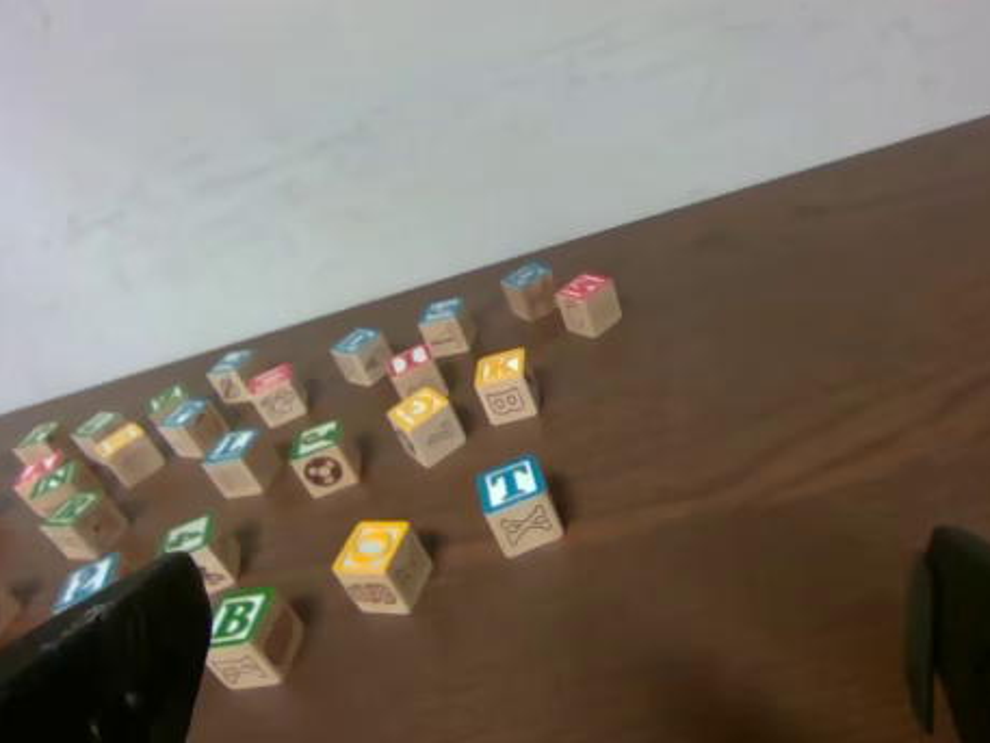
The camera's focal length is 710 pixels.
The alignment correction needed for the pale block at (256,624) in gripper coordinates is 13 cm to the left and 16 cm down.
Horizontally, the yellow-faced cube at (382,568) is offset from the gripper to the left.
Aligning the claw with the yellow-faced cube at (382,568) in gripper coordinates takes 7 cm to the left and 14 cm down.
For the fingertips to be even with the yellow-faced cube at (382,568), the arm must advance 17 cm.
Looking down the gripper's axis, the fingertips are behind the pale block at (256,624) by 15 cm.
